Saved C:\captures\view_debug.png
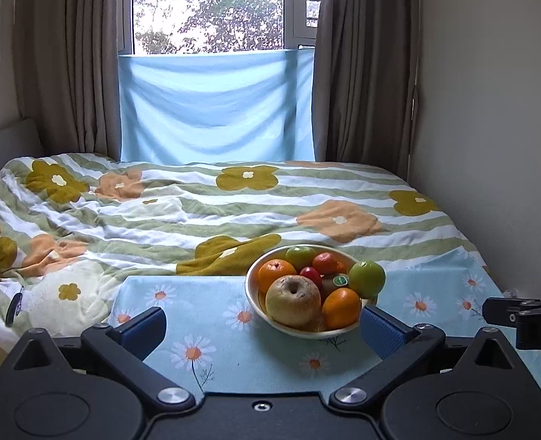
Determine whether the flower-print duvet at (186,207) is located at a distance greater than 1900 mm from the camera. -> No.
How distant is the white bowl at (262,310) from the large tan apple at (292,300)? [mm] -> 68 mm.
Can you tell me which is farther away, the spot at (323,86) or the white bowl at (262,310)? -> The spot at (323,86).
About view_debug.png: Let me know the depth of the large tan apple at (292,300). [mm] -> 367 mm.
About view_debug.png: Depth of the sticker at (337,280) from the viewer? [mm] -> 432 mm.
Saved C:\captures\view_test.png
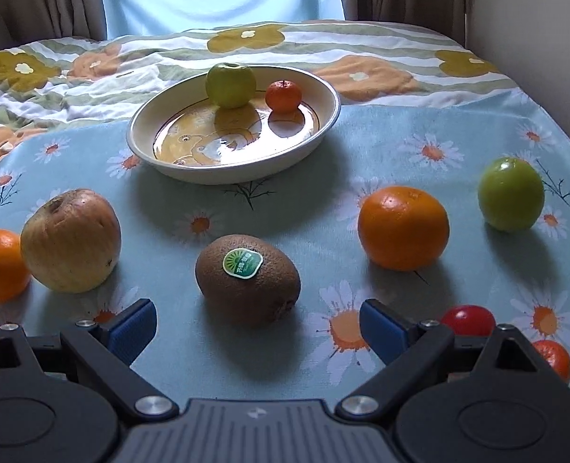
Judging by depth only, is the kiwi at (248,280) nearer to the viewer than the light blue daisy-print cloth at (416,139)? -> Yes.
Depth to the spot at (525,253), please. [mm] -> 217 mm.
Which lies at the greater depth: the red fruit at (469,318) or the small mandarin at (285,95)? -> The small mandarin.
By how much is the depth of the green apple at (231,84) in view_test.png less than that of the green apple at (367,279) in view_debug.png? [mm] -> 68 mm.
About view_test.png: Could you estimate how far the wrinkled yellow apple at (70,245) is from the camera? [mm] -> 183 mm.
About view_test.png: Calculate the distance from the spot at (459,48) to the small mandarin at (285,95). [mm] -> 1004 mm.
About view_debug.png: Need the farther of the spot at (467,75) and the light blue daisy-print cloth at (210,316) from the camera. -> The spot at (467,75).
